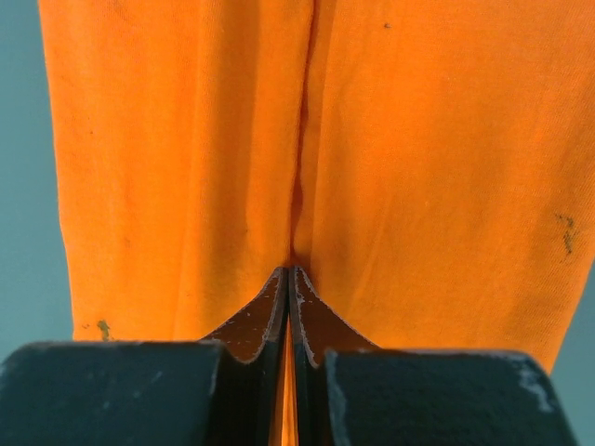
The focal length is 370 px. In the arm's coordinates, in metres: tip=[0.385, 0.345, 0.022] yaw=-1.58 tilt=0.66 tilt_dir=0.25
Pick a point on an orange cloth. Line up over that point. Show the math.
Orange cloth: pixel (397, 148)
Going straight down, the gripper lands at: (288, 275)
Gap right in the picture ≈ 0.040 m
Gap up in the picture ≈ 0.051 m
Picture right, in the arm's axes = (cos(yaw), sin(yaw)) = (cos(-1.58), sin(-1.58)) = (-0.009, -1.000)
Picture up, in the arm's axes = (-sin(yaw), cos(yaw)) = (1.000, -0.009)
Move = gap right × picture right + gap up × picture up = 0.040 × (-0.009, -1.000) + 0.051 × (1.000, -0.009) = (0.051, -0.040) m
Target = tip + move = (0.385, 0.345) + (0.051, -0.040) = (0.436, 0.305) m
Length of the move = √(0.051² + (-0.040)²) = 0.065 m
Lined up to begin with (within 0.02 m)? 0.065 ≥ 0.02, so no
